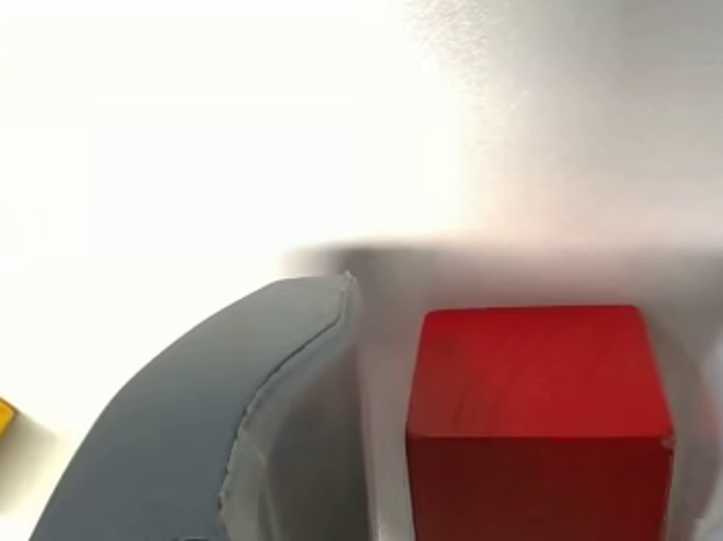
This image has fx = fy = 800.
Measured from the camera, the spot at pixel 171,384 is 3.7 inches away.
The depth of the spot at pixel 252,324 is 4.2 inches.
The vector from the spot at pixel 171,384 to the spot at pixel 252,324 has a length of 0.6 inches.
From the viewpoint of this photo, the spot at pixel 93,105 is 5.9 inches away.
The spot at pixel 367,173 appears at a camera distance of 5.8 inches.
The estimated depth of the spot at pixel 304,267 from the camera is 6.2 inches.
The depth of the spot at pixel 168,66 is 5.6 inches.
